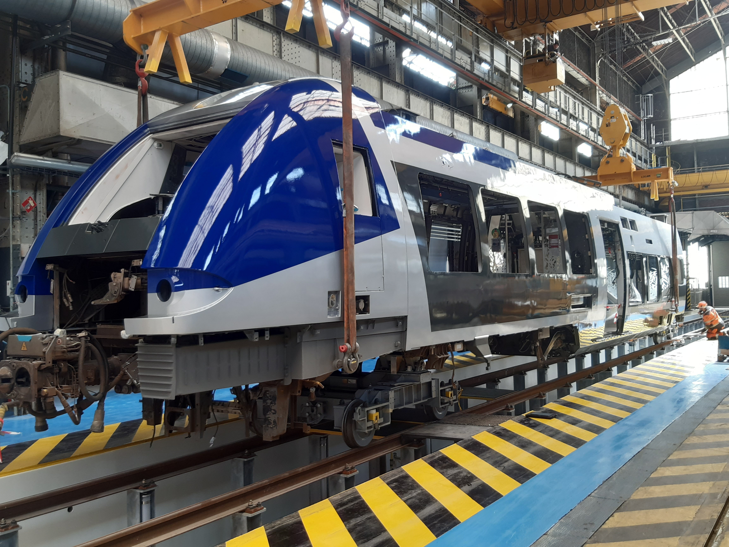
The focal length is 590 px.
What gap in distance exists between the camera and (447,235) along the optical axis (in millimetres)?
7246

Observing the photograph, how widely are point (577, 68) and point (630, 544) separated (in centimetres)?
2670

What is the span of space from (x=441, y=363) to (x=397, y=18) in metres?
10.4

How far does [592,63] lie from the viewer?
3089cm

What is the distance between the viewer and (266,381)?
4250 mm

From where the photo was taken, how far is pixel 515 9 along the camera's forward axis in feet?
45.3

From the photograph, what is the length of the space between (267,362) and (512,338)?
4543 millimetres

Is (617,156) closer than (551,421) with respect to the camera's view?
No

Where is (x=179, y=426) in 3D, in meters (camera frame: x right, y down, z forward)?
(-1.94, 1.61, 6.18)

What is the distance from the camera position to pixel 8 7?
720cm

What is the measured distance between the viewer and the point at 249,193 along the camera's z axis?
12.4 ft

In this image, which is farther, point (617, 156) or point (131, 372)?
point (617, 156)

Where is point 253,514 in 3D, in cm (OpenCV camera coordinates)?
(-74, 161, 393)

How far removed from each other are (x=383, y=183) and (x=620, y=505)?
9.53 ft

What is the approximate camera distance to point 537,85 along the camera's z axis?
50.5 ft

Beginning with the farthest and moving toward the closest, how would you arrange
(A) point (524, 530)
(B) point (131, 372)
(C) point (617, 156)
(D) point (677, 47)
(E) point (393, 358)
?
(D) point (677, 47)
(C) point (617, 156)
(E) point (393, 358)
(B) point (131, 372)
(A) point (524, 530)

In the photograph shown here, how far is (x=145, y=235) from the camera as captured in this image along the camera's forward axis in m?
4.12

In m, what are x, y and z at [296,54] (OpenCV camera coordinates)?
(-1.41, -4.53, 12.13)

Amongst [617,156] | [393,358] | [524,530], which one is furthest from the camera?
[617,156]

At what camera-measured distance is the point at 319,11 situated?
4.37m

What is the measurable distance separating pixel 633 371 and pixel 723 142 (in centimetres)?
3344

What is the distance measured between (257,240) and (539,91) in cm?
1397

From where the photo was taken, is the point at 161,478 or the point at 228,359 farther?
the point at 161,478
